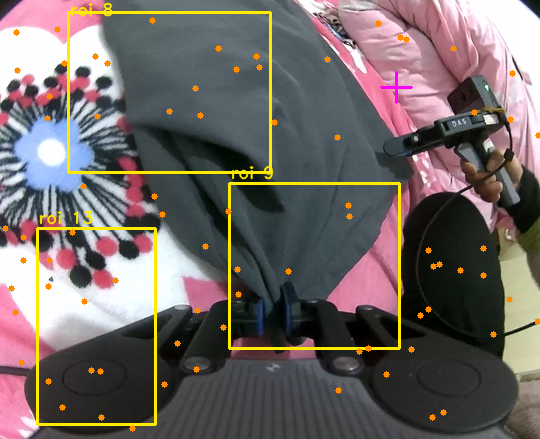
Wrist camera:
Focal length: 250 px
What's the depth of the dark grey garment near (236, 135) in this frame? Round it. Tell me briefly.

Its depth is about 13 centimetres.

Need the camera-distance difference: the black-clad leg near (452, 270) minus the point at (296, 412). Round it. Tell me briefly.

Roughly 18 centimetres farther from the camera.

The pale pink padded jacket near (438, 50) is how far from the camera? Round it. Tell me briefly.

It's roughly 34 centimetres from the lens.

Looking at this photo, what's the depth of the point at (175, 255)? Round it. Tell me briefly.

Roughly 12 centimetres.

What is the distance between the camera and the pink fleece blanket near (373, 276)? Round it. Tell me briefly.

Roughly 23 centimetres.

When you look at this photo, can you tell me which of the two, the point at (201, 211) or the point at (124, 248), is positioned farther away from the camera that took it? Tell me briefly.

I think the point at (201, 211).

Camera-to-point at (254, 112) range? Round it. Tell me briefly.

14 centimetres.

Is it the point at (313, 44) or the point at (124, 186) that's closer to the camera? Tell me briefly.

It looks like the point at (124, 186) is nearer.

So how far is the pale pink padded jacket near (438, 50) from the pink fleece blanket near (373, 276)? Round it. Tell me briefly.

roughly 51 centimetres

